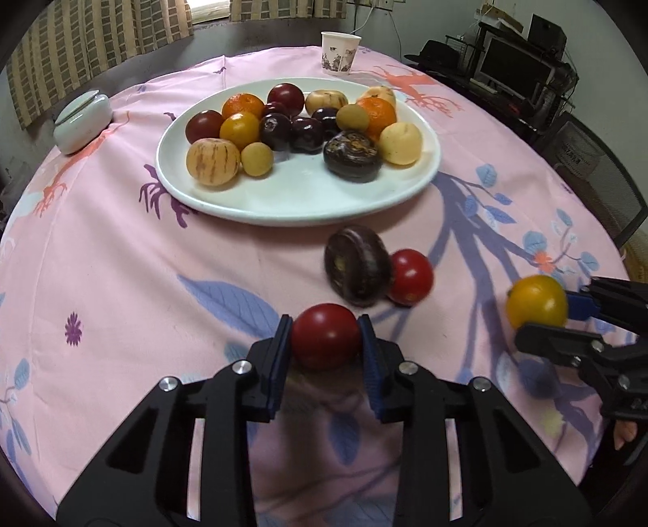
Comparing how far the white oval plate at (299, 199) and the paper cup at (339, 53) are from the camera, the nearer is the white oval plate.
In the real scene, the white oval plate at (299, 199) and pixel (389, 69) are separated by 429 mm, point to point.
In this photo, of pixel (389, 69) and the red tomato at (325, 340), the more distant one is pixel (389, 69).
Straight-line distance, the red tomato at (325, 340) to the dark purple fruit at (356, 265): 38 mm.
The real-world distance between pixel (529, 241) and the paper cup at (339, 53) is approximately 403 mm.
From the camera's viewpoint, the closer of pixel (118, 189) and the dark purple fruit at (356, 265) is the dark purple fruit at (356, 265).
Along the camera's viewing axis, pixel (456, 83) is 793 mm out.
Along the camera's viewing axis, pixel (340, 142) is 174 mm out.
